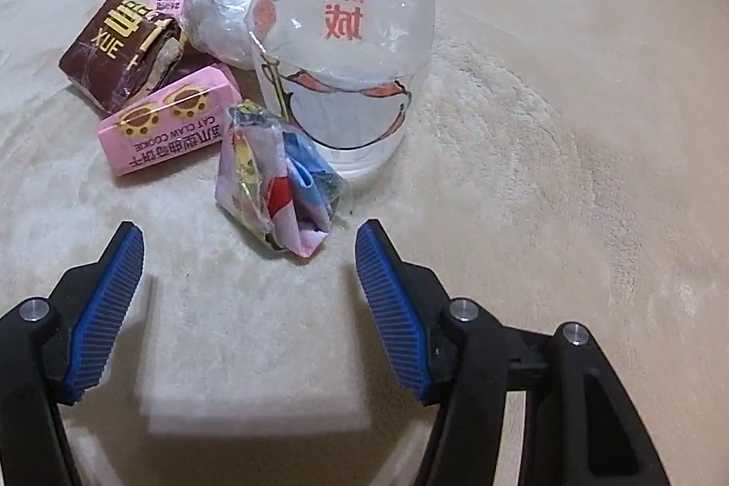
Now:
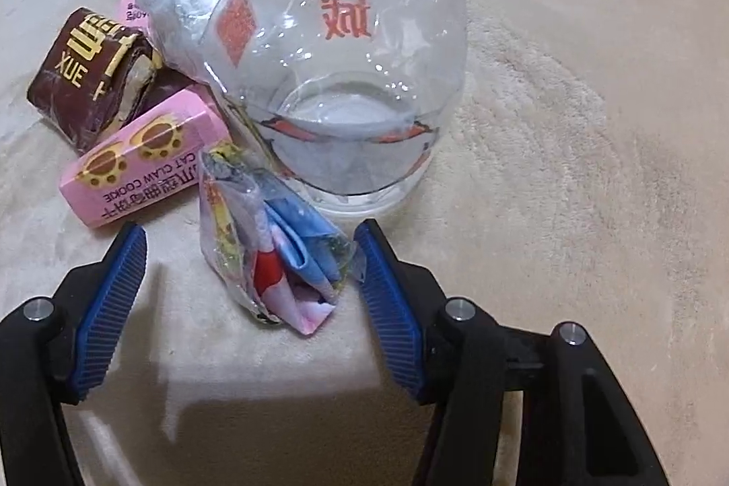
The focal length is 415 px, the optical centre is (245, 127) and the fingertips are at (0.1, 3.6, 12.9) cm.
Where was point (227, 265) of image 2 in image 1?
[247, 193]
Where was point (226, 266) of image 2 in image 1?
[245, 194]
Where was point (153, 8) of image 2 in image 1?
out of view
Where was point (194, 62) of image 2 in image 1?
[224, 42]
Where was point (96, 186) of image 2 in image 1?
[130, 135]
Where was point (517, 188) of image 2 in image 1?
[473, 166]
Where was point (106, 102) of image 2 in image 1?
[136, 73]
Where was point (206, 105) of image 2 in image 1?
[227, 79]
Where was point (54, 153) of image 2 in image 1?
[80, 115]
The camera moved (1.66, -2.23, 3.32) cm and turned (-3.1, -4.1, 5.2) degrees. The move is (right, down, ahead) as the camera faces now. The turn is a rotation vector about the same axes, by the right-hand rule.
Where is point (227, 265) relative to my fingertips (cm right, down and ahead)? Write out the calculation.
Match in image 1: (247, 193)
Lens distortion: small
Without the rotation = (247, 193) rotated by (3.1, 4.1, -5.2) degrees = (282, 169)
Shift in y = 169 − 265 = -96 px
Pixels from centre = 169 − 127 = 42 px
Depth = (focal length × move down − pixels from centre × move ahead) ÷ shift = (415 × (-2.23) − 42 × 3.32) ÷ (-96) = (-925.45 − 139.44) ÷ (-96) = -1064.89 ÷ (-96) = 11.1 cm
Right of the camera = (x − centre x) × depth ÷ focal length = (227 − 245) × 11.1 ÷ 415 = -0.5 cm
Down from the camera = (y − centre y) × depth ÷ focal length = (265 − 127) × 11.1 ÷ 415 = 3.7 cm
From the fingertips = (right, down, depth) − fingertips = (-0.5, 3.7, 11.1) − (0.1, 3.6, 12.9) = (-0.6, 0.1, -1.8) cm
Is that point where the fingertips would close? yes
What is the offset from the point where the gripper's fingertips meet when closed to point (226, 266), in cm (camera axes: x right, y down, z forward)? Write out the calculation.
Match in image 1: (245, 194)
Lens distortion: small
Without the rotation = (245, 194) rotated by (3.1, 4.1, -5.2) degrees = (280, 170)
Shift in y = 170 − 266 = -96 px
Pixels from centre = 170 − 127 = 43 px
Depth = (focal length × move down − pixels from centre × move ahead) ÷ shift = (415 × (-2.23) − 43 × 3.32) ÷ (-96) = (-925.45 − 142.76) ÷ (-96) = -1068.21 ÷ (-96) = 11.1 cm
Right of the camera ≈ -0.5 cm
Down from the camera ≈ 3.9 cm
From the fingertips = (right, down, depth) − fingertips = (-0.5, 3.9, 11.1) − (0.1, 3.6, 12.9) = (-0.6, 0.3, -1.8) cm
Is that point where the fingertips would close? yes
